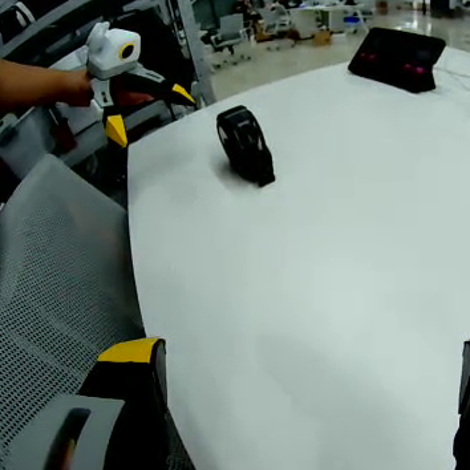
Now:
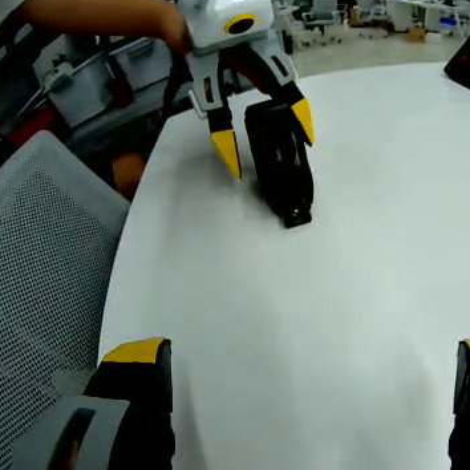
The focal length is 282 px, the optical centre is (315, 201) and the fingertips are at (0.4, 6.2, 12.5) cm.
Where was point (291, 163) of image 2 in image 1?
[255, 150]
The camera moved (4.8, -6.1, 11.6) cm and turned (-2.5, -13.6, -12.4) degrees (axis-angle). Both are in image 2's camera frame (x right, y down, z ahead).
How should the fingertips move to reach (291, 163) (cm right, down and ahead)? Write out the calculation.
Same point in image 1: (255, 150)
Lens distortion: small
With the camera's turn undone = (255, 150) rotated by (2.5, 13.6, 12.4) degrees = (336, 134)
Disparity in x = 336 - 291 = 45 px
Pixels from centre = 336 - 315 = 21 px
Depth = (focal length × move right - pixels from centre × move ahead) / disparity = (282 × 4.8 - 21 × 11.6) / 45 = (1353.6 - 243.6) / 45 = 1110 / 45 = 24.7 cm
Right of the camera = (x - centre x) × depth / focal length = (291 - 315) × 24.7 / 282 = -2.1 cm
Down from the camera = (y - centre y) × depth / focal length = (163 - 201) × 24.7 / 282 = -3.3 cm
Offset = (right, down, depth) - fingertips = (-2.1, -3.3, 24.7) - (0.4, 6.2, 12.5) = (-2.5, -9.5, 12.2) cm
Would closing now pinch that exact spot? no
